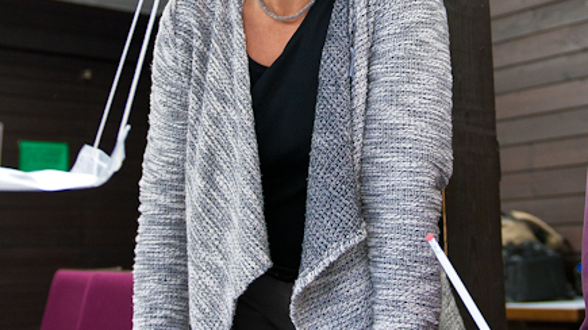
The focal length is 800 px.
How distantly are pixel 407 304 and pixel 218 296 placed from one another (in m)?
0.29

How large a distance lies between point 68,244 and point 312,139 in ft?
17.5

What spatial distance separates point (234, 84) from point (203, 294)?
0.28 metres

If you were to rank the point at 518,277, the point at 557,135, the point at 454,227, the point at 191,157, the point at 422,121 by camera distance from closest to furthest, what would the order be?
the point at 422,121 → the point at 191,157 → the point at 454,227 → the point at 518,277 → the point at 557,135

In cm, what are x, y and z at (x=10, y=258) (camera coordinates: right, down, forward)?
(-195, 64, 576)

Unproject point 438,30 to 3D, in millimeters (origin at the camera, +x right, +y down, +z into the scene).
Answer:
(187, -173, 1012)

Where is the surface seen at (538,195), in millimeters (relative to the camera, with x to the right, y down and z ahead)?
(1120, 139, 3623)

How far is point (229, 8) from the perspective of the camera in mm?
1173

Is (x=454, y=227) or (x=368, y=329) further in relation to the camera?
(x=454, y=227)

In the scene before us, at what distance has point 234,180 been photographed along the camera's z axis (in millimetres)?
1083

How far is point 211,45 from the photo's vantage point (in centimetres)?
116

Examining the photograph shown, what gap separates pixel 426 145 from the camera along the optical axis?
0.96 meters

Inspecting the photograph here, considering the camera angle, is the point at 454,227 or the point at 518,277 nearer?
the point at 454,227

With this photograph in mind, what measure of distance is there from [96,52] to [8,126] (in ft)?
2.79

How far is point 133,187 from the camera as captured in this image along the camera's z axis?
6338 mm

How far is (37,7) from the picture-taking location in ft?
19.2

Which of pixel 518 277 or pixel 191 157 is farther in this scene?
pixel 518 277

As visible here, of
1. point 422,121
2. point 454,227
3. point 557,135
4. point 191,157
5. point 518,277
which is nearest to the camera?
point 422,121

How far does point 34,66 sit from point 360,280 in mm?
5422

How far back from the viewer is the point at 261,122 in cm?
113

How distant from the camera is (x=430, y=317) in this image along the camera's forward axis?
2.98 feet

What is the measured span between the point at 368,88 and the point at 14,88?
17.3 feet

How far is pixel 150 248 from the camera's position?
1.17 m
